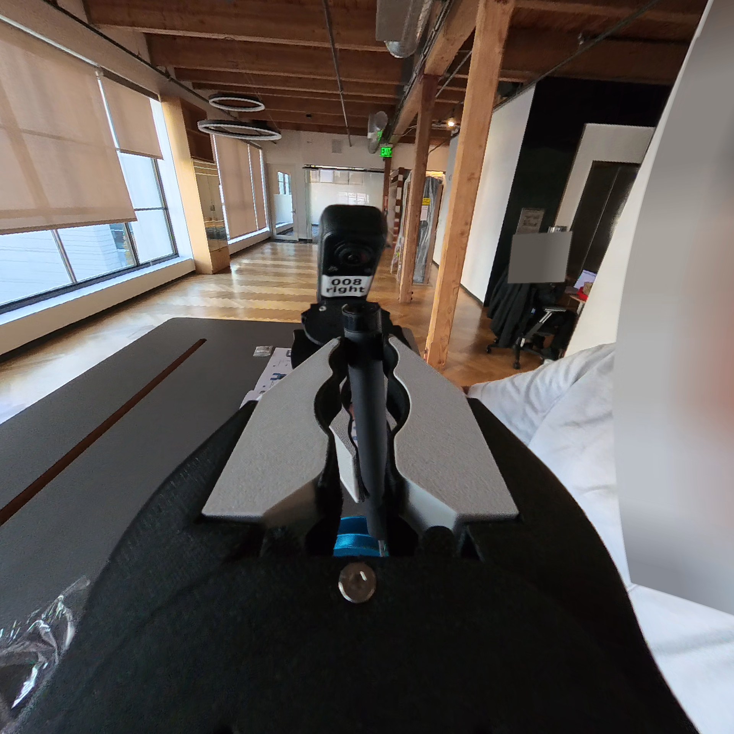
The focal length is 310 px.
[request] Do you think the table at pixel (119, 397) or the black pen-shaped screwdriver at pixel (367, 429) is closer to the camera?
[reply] The nearer one is the black pen-shaped screwdriver.
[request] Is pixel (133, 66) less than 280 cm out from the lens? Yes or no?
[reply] No.
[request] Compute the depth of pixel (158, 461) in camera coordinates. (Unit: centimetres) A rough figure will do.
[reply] Somewhere near 46 cm.
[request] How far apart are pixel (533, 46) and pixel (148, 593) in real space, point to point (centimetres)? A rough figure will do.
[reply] I get 583 cm.
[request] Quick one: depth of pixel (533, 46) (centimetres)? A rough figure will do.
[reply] I'd estimate 378 cm.
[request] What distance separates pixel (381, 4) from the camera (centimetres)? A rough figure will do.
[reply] It's 222 cm away.
